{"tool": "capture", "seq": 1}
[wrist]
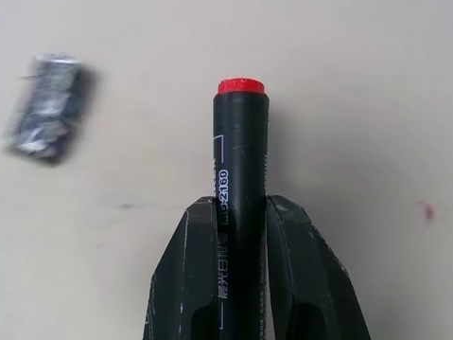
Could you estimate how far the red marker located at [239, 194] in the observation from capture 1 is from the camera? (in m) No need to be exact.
0.12 m
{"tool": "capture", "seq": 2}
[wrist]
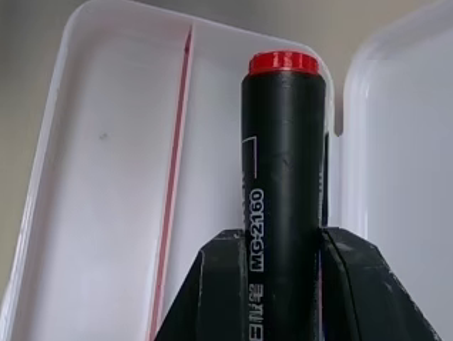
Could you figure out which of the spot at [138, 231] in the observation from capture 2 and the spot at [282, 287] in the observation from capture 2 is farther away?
the spot at [138, 231] in the observation from capture 2
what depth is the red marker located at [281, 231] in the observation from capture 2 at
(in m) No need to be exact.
0.11 m
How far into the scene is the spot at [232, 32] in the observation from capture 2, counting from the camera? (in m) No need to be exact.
0.19 m
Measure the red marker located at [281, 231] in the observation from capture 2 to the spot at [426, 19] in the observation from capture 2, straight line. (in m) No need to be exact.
0.10 m
